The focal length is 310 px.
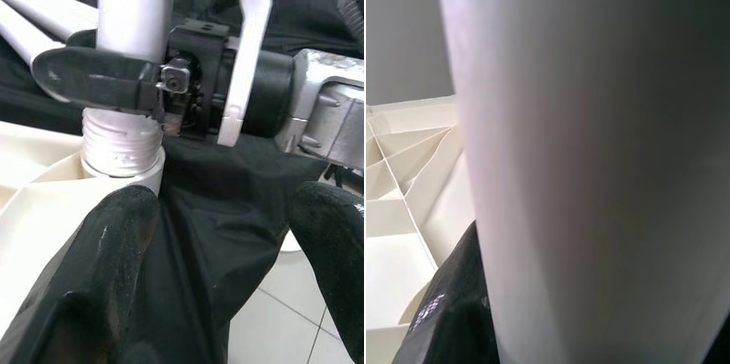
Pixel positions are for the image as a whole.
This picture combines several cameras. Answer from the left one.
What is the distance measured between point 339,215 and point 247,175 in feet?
0.571

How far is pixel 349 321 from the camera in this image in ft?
0.214

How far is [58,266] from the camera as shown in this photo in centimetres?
6.2

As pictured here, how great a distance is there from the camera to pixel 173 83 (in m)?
0.123

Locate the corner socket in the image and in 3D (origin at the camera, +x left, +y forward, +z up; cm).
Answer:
(150,178), at (1.8, 18.5, 0.2)

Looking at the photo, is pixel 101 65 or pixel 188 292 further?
pixel 188 292

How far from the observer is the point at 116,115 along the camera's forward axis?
5.89 inches

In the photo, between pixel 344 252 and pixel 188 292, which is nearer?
pixel 344 252

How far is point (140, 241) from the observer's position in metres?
0.084

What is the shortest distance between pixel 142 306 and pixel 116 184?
0.215ft

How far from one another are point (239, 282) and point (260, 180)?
0.086 m

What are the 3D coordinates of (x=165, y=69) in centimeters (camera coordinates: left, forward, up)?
(0.6, 12.0, 4.4)

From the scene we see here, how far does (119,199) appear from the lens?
82 mm

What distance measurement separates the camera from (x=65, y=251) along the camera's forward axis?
0.066m

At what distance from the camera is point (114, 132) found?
0.514 ft

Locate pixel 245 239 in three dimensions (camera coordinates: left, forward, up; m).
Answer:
(-0.045, 0.215, -0.041)

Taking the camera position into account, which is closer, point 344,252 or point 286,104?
point 344,252

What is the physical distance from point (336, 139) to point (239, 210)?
0.323ft
